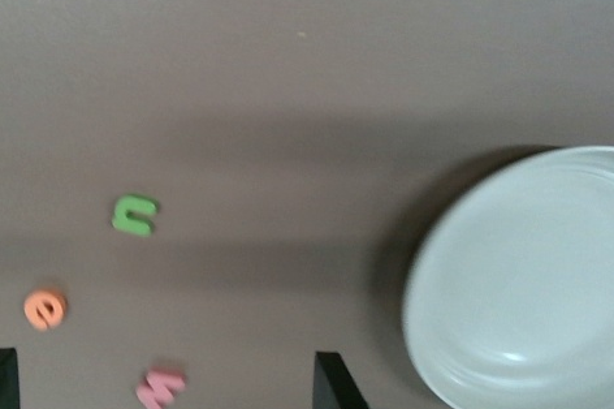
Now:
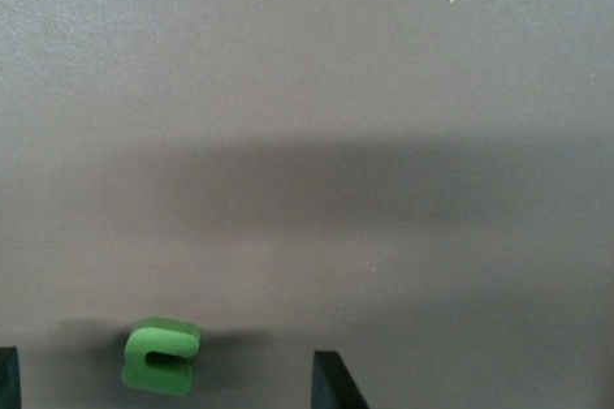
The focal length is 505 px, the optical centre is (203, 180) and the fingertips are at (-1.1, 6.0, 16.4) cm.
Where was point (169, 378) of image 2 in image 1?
[138, 225]
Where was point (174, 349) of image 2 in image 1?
[143, 211]
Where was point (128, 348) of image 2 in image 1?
[116, 207]
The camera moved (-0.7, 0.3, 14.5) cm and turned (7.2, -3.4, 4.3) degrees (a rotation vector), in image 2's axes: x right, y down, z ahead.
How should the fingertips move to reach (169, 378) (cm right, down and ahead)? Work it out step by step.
Match in image 1: (138, 225)
Lens distortion: small
With the camera's turn undone = (138, 225) rotated by (-7.2, 3.4, -4.3) degrees = (173, 293)
Shift in y = 293 - 378 = -85 px
Pixels from centre = 293 - 180 = 113 px
Depth = (focal length * move down - pixels from centre * move ahead) / shift = (505 * 0.3 - 113 * 14.5) / (-85) = (151.5 - 1638.5) / (-85) = -1487 / (-85) = 17.5 cm
Right of the camera = (x - centre x) * depth / focal length = (169 - 203) * 17.5 / 505 = -1.2 cm
Down from the camera = (y - centre y) * depth / focal length = (378 - 180) * 17.5 / 505 = 6.9 cm
From the fingertips = (right, down, depth) - fingertips = (-1.2, 6.9, 17.5) - (-1.1, 6.0, 16.4) = (-0.1, 0.9, 1.1) cm
Between the fingers? maybe
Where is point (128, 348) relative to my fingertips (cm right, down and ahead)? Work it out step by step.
Match in image 1: (116, 207)
Lens distortion: small
With the camera's turn undone = (116, 207) rotated by (-7.2, 3.4, -4.3) degrees = (150, 276)
Shift in y = 276 - 348 = -72 px
Pixels from centre = 276 - 180 = 96 px
Depth = (focal length * move down - pixels from centre * move ahead) / shift = (505 * 0.3 - 96 * 14.5) / (-72) = (151.5 - 1392) / (-72) = -1240.5 / (-72) = 17.2 cm
Right of the camera = (x - centre x) * depth / focal length = (128 - 203) * 17.2 / 505 = -2.6 cm
Down from the camera = (y - centre y) * depth / focal length = (348 - 180) * 17.2 / 505 = 5.7 cm
From the fingertips = (right, down, depth) - fingertips = (-2.6, 5.7, 17.2) - (-1.1, 6.0, 16.4) = (-1.5, -0.3, 0.8) cm
Between the fingers? maybe
